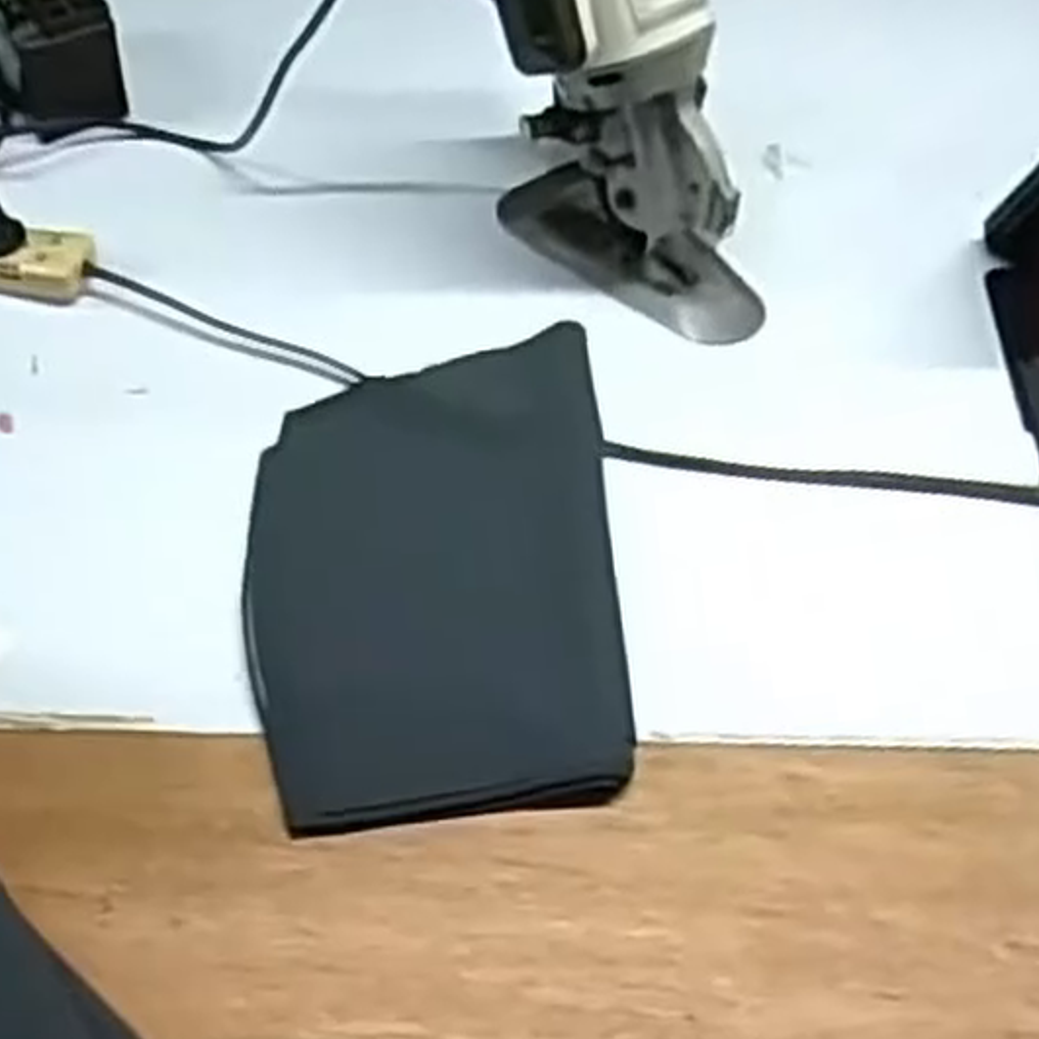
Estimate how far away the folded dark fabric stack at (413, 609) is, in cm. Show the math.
Edges: (403, 373), (456, 815)
True span: about 23.1 cm
Apparent span = sqrt((456 - 403)^2 + (815 - 373)^2) = 445 px
Focal length: about 1450 px
Depth = focal length * true span / apparent span = 1450 * 23.1 / 445 = 75.3 cm
